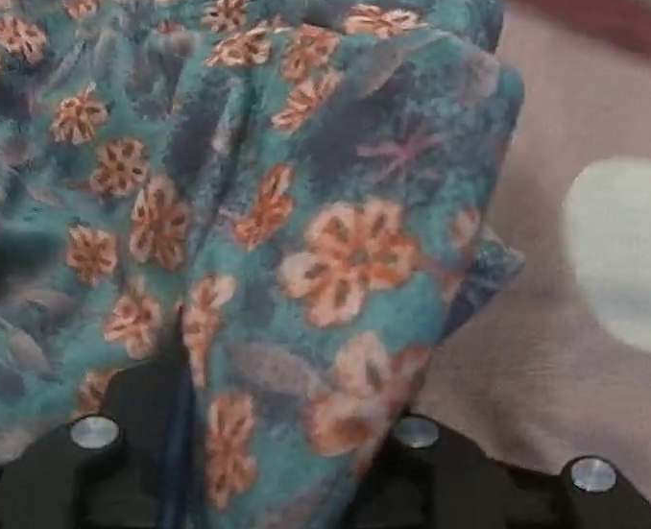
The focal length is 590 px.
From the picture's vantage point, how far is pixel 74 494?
0.218ft

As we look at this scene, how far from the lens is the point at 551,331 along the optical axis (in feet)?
0.53

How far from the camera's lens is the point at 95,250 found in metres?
0.13

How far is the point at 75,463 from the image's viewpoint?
0.07 meters

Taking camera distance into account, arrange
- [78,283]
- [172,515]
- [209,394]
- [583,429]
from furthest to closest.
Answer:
[583,429] → [78,283] → [209,394] → [172,515]

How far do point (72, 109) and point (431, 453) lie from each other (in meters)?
0.12

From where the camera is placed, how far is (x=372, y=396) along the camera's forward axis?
82mm

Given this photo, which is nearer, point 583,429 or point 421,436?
point 421,436

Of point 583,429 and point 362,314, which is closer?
point 362,314

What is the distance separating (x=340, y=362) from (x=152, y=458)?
30mm

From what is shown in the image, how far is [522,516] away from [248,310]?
2.11 inches

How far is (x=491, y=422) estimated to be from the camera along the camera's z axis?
0.495 feet

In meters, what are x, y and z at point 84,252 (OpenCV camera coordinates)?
(-0.054, -0.002, 0.125)

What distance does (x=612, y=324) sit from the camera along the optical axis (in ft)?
0.53

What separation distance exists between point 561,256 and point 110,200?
0.13 m

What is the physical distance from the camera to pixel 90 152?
0.439 feet

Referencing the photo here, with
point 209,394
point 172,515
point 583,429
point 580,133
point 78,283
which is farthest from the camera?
point 580,133

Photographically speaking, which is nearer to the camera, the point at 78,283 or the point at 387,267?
the point at 387,267

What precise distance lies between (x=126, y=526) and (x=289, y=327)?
0.04 meters

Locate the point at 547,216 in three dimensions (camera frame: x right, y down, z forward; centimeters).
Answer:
(7.2, -1.3, 18.1)

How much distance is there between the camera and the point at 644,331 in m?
0.16

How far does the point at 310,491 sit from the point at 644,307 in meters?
0.13

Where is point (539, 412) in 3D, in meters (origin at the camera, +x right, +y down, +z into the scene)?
(0.059, 0.042, 0.151)
